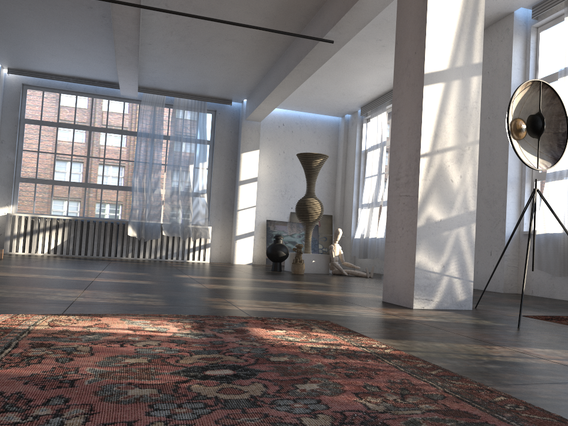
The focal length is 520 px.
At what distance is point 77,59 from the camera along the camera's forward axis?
10653 millimetres

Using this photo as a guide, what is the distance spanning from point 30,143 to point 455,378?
11.9 metres

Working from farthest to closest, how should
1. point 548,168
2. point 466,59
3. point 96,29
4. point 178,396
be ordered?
point 96,29 → point 466,59 → point 548,168 → point 178,396

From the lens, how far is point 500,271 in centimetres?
714

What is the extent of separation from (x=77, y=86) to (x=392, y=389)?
12.1 m

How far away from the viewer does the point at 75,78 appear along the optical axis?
11847mm

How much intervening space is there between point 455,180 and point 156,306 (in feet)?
8.88

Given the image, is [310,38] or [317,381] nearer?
[317,381]

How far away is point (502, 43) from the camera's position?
7495 millimetres

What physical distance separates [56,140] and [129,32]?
5075 millimetres

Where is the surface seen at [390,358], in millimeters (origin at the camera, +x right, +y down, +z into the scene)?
(453, 618, 2183)

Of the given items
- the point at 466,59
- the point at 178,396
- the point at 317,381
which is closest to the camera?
the point at 178,396

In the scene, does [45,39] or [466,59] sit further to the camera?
[45,39]

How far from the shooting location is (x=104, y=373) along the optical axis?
1683mm

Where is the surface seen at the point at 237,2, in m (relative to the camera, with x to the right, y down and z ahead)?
(-0.67, -3.06, 7.68)

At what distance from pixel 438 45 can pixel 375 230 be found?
7.00 metres

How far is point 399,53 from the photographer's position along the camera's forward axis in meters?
4.93

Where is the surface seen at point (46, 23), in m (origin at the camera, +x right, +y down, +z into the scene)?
(-3.97, -3.16, 8.97)

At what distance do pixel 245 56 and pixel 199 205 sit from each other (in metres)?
3.83

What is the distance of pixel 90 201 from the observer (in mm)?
12061

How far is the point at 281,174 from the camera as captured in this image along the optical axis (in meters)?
13.4

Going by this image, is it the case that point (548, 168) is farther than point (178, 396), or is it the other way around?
point (548, 168)

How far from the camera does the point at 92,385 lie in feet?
5.06
